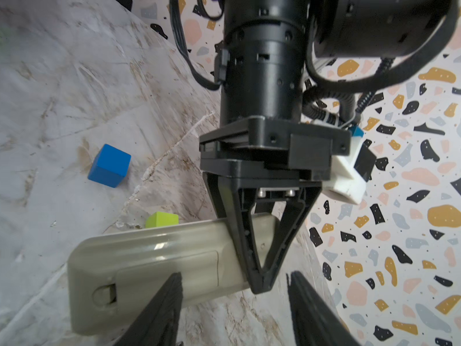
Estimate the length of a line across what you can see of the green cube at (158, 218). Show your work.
Physical size ≈ 3.7 cm
Edge pixels: (146, 220), (178, 217)
Size in the image = √((178 − 146)² + (220 − 217)²) = 32 px
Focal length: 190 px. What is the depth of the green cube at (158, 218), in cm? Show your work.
Depth = focal length × physical size / size in the image = 190 × 3.7 / 32 = 22.0 cm
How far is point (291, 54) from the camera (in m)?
0.12
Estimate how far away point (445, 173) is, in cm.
49.5
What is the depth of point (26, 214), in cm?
16.8
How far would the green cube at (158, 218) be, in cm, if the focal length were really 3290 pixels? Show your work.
Depth = focal length × physical size / size in the image = 3290 × 3.7 / 32 = 380.4 cm
